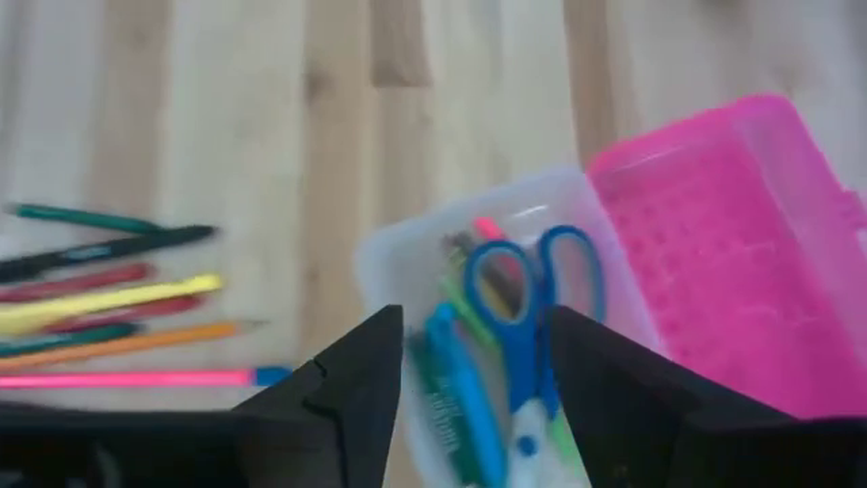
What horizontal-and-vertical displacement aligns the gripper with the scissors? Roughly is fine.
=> Right 3cm and down 7cm
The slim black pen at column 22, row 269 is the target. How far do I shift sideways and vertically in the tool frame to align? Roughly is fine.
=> Left 25cm and down 4cm
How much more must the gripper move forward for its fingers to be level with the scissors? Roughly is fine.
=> About 11cm
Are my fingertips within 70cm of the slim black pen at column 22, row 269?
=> Yes
